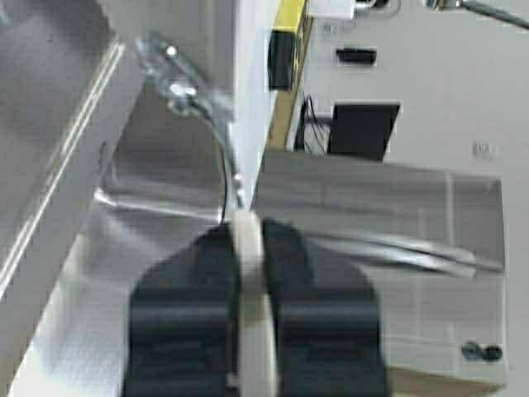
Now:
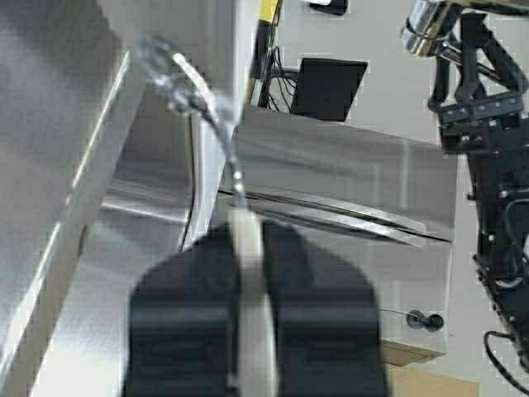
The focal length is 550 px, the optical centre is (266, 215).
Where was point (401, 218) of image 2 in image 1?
[446, 251]
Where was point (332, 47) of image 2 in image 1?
[365, 93]
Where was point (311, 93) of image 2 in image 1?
[346, 136]
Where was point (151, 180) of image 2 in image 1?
[179, 179]
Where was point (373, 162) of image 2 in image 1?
[412, 196]
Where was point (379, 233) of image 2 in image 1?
[427, 266]
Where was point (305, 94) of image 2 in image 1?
[339, 139]
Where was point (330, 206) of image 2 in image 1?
[371, 242]
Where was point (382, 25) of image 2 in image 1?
[413, 68]
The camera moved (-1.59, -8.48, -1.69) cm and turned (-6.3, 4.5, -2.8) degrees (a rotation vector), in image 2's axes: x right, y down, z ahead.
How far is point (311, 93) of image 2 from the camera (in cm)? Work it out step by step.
In image 1: (346, 136)
Lens distortion: small
With the camera's turn undone = (346, 136) rotated by (6.3, -4.5, 2.8) degrees = (309, 77)
Shift in y = 77 - 93 = -16 px
Pixels from centre = 77 - 215 = -138 px
Depth = (focal length * move down - pixels from centre * move ahead) / shift = (550 * (-8.48) - (-138) * (-1.69)) / (-16) = (-4664 - 233.22) / (-16) = -4897.22 / (-16) = 306.1 cm
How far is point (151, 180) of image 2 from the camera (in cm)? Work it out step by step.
In image 1: (179, 179)
Lens distortion: small
With the camera's turn undone = (179, 179) rotated by (6.3, -4.5, 2.8) degrees = (136, 111)
Shift in y = 111 - 180 = -69 px
Pixels from centre = 111 - 215 = -104 px
Depth = (focal length * move down - pixels from centre * move ahead) / shift = (550 * (-8.48) - (-104) * (-1.69)) / (-69) = (-4664 - 175.76) / (-69) = -4839.76 / (-69) = 70.1 cm
